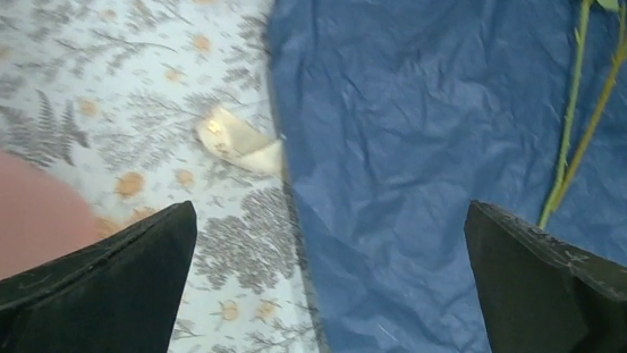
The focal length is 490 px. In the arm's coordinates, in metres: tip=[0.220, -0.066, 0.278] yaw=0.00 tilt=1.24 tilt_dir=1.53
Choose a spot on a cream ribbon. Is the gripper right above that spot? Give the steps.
Cream ribbon: pixel (238, 144)
Where the gripper would land: (293, 290)
Gap right in the image ≈ -0.051 m
Gap up in the image ≈ 0.121 m
Image right, in the arm's axes = (cos(yaw), sin(yaw)) = (cos(0.00), sin(0.00)) = (1.000, 0.000)
Image up, in the arm's axes = (-sin(yaw), cos(yaw)) = (0.000, 1.000)
Move = gap right × image right + gap up × image up = -0.051 × (1.000, 0.000) + 0.121 × (0.000, 1.000) = (-0.051, 0.121) m
Target = tip + move = (0.220, -0.066) + (-0.051, 0.121) = (0.169, 0.055) m
Length of the move = √((-0.051)² + 0.121²) = 0.131 m
Lined up (within 0.02 m)? 0.131 ≥ 0.02, so no
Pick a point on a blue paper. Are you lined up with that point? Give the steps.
Blue paper: pixel (422, 28)
Where the gripper would land: (293, 290)
Gap right in the image ≈ 0.120 m
Gap up in the image ≈ 0.251 m
Image right, in the arm's axes = (cos(yaw), sin(yaw)) = (cos(0.00), sin(0.00)) = (1.000, 0.000)
Image up, in the arm's axes = (-sin(yaw), cos(yaw)) = (0.000, 1.000)
Move = gap right × image right + gap up × image up = 0.120 × (1.000, 0.000) + 0.251 × (0.000, 1.000) = (0.120, 0.251) m
Target = tip + move = (0.220, -0.066) + (0.120, 0.251) = (0.340, 0.185) m
Length of the move = √(0.120² + 0.251²) = 0.278 m
Lined up (within 0.02 m)? 0.278 ≥ 0.02, so no
